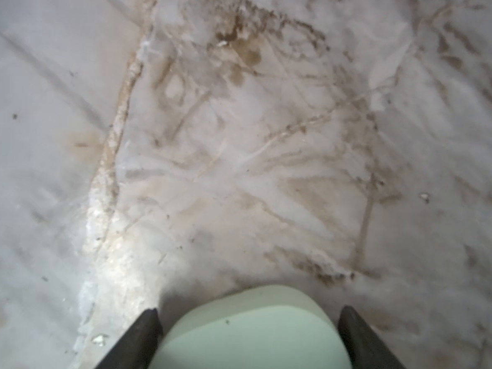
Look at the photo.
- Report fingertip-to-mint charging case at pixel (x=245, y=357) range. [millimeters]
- 20 millimeters
